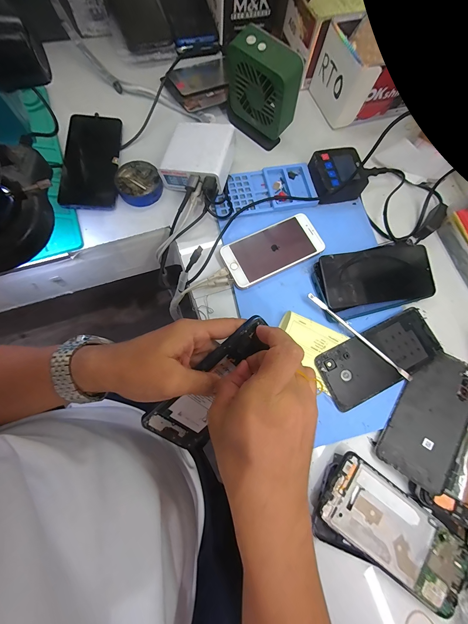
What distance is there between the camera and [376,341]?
327 mm

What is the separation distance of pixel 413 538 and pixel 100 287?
1.792 ft

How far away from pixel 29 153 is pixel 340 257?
0.353 meters

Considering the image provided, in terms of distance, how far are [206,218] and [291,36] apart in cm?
35.4

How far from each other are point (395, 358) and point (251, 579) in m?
0.271

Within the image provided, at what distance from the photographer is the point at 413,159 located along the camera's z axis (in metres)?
0.396

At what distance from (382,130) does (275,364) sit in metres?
0.496

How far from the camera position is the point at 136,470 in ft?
0.937

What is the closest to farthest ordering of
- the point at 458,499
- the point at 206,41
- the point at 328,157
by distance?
the point at 458,499
the point at 328,157
the point at 206,41

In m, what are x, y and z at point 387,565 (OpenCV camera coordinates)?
(0.156, 0.258, 0.263)

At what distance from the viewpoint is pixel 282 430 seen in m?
0.176

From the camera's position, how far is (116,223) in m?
0.361

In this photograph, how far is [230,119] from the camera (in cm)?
41.3

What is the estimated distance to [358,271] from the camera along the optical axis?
0.341 meters

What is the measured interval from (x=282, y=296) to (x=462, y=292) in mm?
281

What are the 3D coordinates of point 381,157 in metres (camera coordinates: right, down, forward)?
(0.240, -0.252, 0.416)

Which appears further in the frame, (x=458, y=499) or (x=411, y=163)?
(x=411, y=163)

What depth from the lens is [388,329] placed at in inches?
13.03

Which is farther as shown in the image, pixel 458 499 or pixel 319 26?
pixel 319 26

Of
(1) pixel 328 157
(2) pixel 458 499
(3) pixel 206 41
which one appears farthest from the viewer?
(3) pixel 206 41

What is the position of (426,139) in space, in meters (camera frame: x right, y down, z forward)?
(0.297, -0.266, 0.392)

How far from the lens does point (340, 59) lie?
0.376 meters

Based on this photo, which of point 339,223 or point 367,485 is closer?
point 367,485
